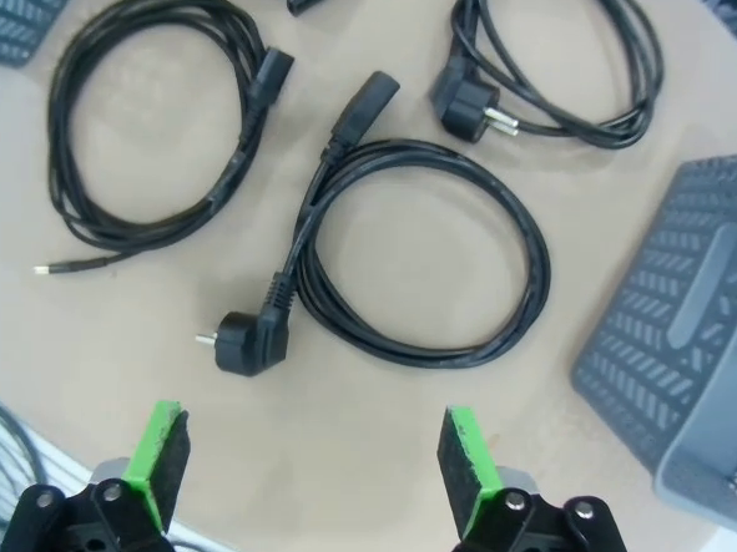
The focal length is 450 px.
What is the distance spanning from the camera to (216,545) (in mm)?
475

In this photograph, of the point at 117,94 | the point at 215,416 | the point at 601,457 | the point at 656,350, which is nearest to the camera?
the point at 656,350

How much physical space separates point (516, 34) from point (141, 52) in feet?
0.797

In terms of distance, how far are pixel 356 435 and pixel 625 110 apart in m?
0.296

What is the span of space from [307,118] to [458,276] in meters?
0.134

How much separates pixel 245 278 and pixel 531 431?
22.9 cm

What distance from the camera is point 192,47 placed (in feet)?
0.810

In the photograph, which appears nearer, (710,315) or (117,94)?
(710,315)

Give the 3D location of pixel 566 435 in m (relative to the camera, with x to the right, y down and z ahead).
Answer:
(0.151, 0.120, 0.308)

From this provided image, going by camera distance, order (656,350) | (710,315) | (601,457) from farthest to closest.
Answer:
(601,457) > (656,350) > (710,315)

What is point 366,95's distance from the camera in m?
0.240

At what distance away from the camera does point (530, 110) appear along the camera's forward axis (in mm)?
266

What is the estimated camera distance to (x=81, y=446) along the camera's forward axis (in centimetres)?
28.9

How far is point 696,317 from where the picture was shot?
0.202 m

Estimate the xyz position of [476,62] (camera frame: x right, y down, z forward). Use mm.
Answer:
(62, -122, 235)

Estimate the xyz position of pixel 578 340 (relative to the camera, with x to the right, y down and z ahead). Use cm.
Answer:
(14.8, 4.5, 29.6)

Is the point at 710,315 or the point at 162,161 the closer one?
the point at 710,315

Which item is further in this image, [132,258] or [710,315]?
[132,258]

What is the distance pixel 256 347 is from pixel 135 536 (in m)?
0.175

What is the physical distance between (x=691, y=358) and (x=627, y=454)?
17.2cm

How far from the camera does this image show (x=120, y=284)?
0.270m

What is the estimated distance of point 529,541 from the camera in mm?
88

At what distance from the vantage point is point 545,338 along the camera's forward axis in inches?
11.55
